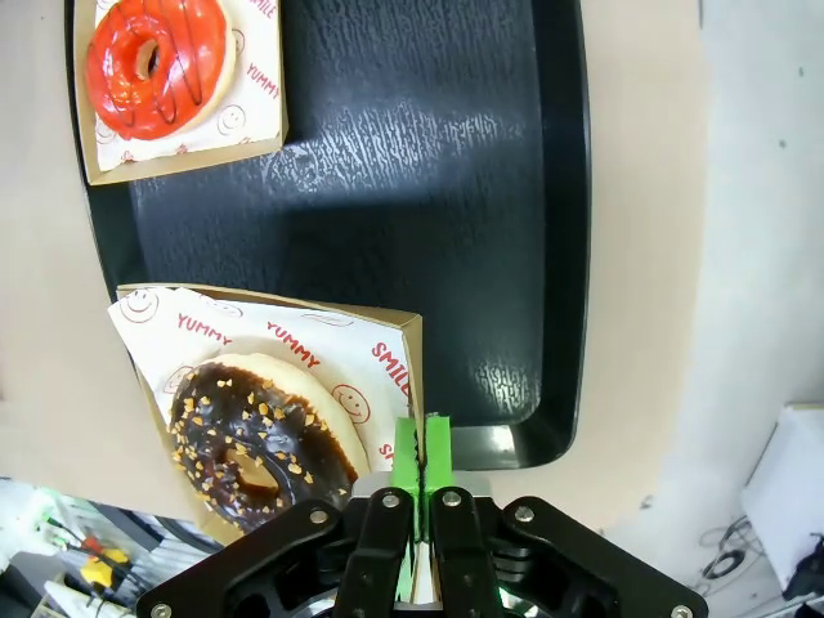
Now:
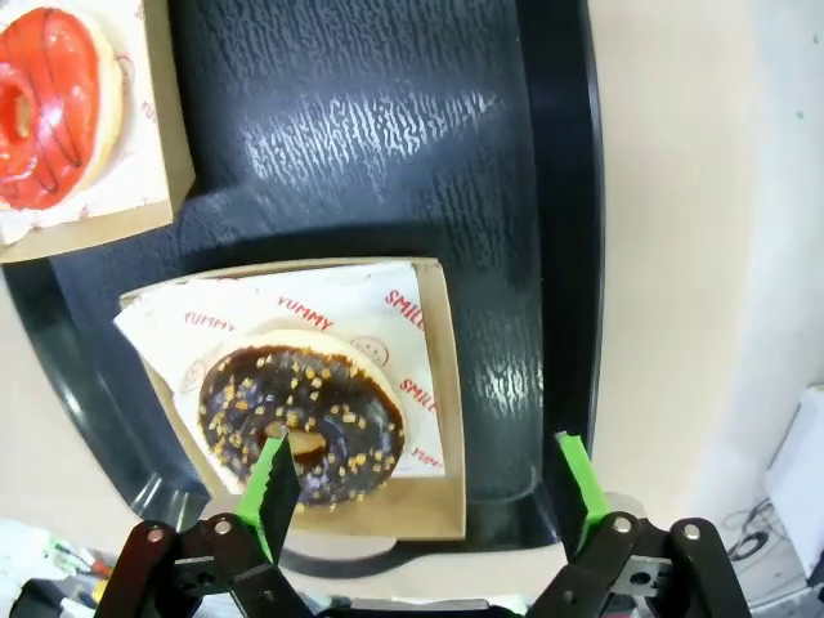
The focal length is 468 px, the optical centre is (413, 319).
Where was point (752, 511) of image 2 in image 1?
[729, 529]
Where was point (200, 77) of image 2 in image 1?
[299, 54]
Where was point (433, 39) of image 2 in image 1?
[476, 44]
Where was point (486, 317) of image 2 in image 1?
[502, 252]
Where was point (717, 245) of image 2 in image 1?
[678, 207]
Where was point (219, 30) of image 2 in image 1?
[319, 20]
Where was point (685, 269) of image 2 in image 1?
[654, 224]
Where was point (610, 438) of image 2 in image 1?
[598, 368]
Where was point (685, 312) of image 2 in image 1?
[655, 259]
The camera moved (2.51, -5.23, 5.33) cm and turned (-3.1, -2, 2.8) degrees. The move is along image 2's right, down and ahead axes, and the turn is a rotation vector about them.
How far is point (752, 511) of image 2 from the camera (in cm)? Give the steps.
Match in image 1: (729, 529)
Lens distortion: too large to triangulate
Depth by eye: about 136.4 cm
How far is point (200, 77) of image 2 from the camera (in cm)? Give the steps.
Match in image 1: (299, 54)
Lens distortion: too large to triangulate
Depth by eye: about 15.4 cm
